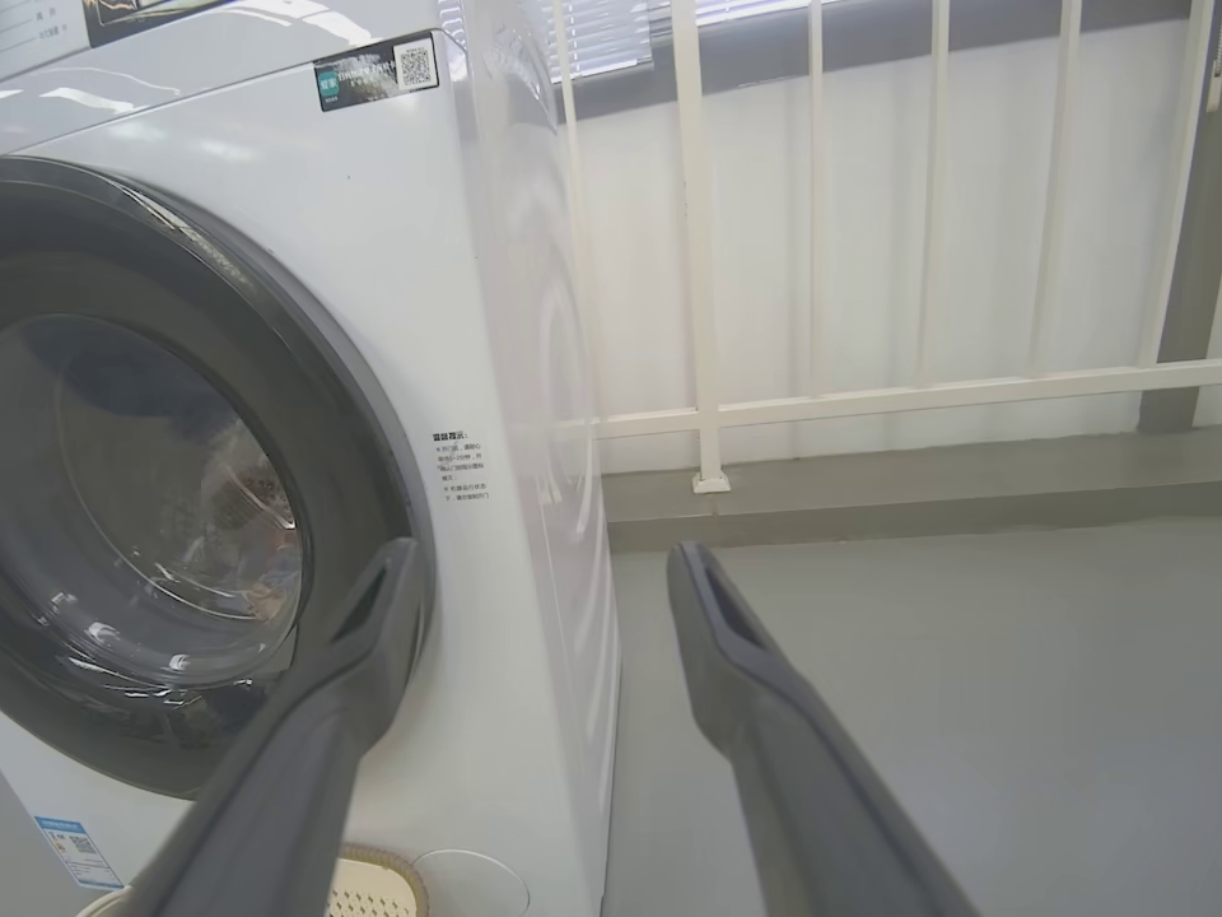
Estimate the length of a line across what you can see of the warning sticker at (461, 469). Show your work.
Actual size ≈ 4.5 cm
Edge pixels: (457, 431), (466, 501)
Size in pixels = √((466 − 457)² + (501 − 431)²) = 71 px
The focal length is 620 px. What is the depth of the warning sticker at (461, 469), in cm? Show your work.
Depth = focal length × actual size ÷ size in pixels = 620 × 4.5 ÷ 71 = 39.3 cm
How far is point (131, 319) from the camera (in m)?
0.372
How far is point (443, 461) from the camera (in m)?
0.381
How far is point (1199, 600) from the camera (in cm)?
78.2
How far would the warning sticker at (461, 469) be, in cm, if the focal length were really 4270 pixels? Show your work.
Depth = focal length × actual size ÷ size in pixels = 4270 × 4.5 ÷ 71 = 270.6 cm
